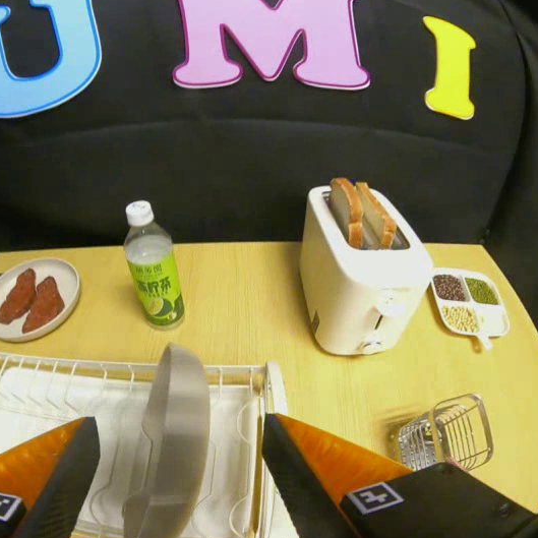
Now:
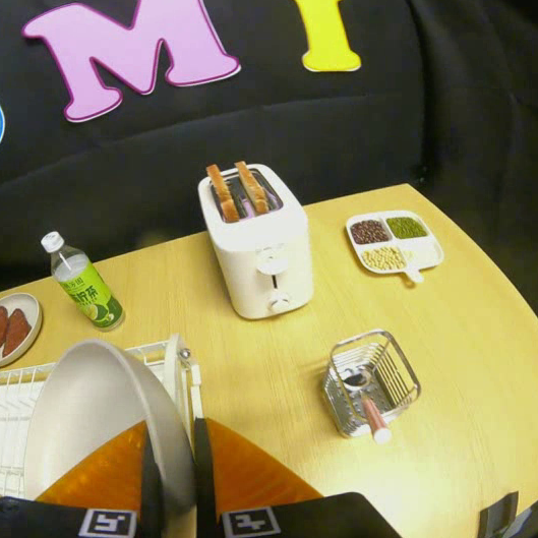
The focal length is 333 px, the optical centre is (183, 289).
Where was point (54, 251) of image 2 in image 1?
[138, 225]
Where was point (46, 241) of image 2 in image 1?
[132, 211]
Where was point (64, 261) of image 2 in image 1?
[139, 239]
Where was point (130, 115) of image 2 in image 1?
[239, 97]
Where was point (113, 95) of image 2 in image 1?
[233, 70]
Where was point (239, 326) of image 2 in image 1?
[316, 358]
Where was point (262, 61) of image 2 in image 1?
[387, 84]
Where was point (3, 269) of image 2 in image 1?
[43, 226]
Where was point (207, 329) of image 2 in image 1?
[282, 354]
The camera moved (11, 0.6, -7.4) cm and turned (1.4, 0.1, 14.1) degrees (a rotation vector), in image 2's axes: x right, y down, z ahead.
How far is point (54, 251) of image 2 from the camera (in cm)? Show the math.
Match in image 1: (138, 225)
Lens distortion: too large to triangulate
Depth by eye ≈ 42.2 cm
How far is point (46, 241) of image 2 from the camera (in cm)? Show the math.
Match in image 1: (132, 211)
Lens distortion: too large to triangulate
Depth by eye ≈ 41.5 cm
